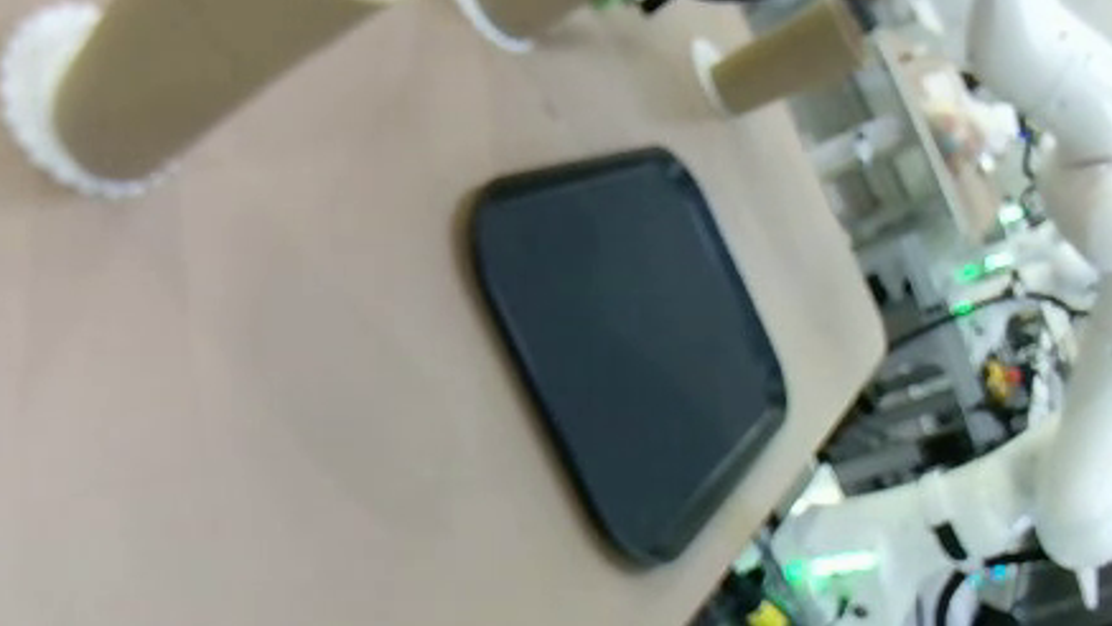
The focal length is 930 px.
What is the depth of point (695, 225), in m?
0.794
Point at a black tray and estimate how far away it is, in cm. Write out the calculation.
Location: (606, 276)
Edges: (558, 169), (714, 506)
Span in the image = sqrt((714 - 558)**2 + (506 - 169)**2) = 371 px
True span ~ 26.4 cm
Distance = focal length * true span / span in the image = 930 * 26.4 / 371 = 66.2 cm
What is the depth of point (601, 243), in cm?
65.7
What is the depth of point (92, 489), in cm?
30.2
